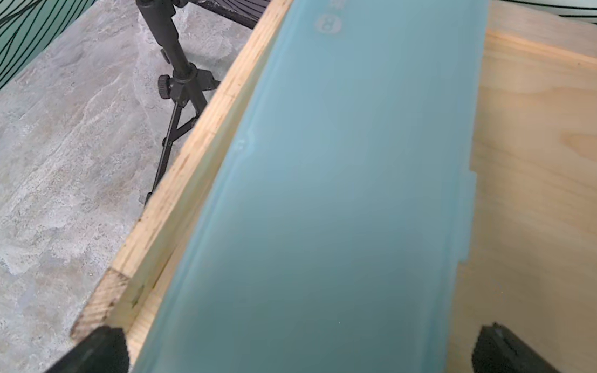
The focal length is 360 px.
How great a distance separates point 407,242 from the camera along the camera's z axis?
0.120 m

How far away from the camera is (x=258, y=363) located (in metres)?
0.108

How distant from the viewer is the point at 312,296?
114mm

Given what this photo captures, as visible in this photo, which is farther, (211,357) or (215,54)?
(215,54)

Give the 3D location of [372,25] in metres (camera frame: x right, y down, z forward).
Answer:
(0.033, -0.066, 0.154)

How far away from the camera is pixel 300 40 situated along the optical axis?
15.2cm

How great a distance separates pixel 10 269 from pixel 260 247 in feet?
1.110

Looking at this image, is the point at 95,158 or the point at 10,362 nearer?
the point at 10,362

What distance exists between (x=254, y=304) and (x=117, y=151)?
1.058ft

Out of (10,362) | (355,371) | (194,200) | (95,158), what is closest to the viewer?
(355,371)

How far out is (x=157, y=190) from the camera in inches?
5.16

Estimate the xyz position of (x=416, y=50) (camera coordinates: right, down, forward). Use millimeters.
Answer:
(50, -54, 149)

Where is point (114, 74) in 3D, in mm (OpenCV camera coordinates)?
(-217, -124, 411)

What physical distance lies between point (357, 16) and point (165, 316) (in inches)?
5.21

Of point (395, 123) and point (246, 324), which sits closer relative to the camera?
point (246, 324)

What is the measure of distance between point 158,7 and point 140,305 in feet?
0.865

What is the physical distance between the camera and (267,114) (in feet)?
0.458

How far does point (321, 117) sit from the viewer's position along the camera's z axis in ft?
0.454

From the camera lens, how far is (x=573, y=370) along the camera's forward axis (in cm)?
11.9

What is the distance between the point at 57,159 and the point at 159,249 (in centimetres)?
32.7

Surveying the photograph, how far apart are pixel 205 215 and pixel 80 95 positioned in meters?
0.370

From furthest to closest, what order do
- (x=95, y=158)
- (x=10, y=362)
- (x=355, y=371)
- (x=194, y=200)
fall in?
1. (x=95, y=158)
2. (x=10, y=362)
3. (x=194, y=200)
4. (x=355, y=371)

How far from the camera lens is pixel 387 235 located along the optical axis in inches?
4.76
